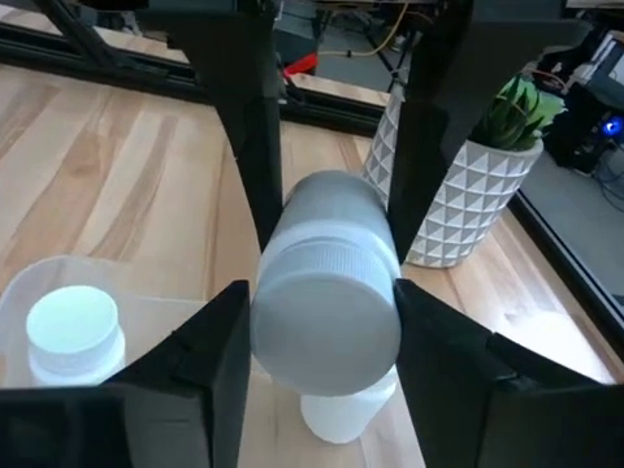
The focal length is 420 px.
Tell me the distance between the camera and the green plant near (511, 120).
Answer:
31.6 cm
From where this photo was taken, how far away is the cap near (323, 319)?
Answer:
9.5 cm
Compute the norm of the vector from the cap near (323, 319) to point (536, 315).
Answer:
35.6 cm
what's the gap in depth from point (507, 73) to point (568, 147)
Answer:
288.5 cm
From the camera, how far is point (536, 315)?
Answer:
38.7 cm
As seen in the photo, which lies farther from the camera: point (602, 294) or point (453, 403)?
Answer:
Point (602, 294)
Point (542, 310) vs point (451, 125): how much deeper into the scene is the first?
Answer:
27.6 cm
Give me the direct distance from point (451, 125) to the green plant near (511, 120).
Answer:
23.2 cm
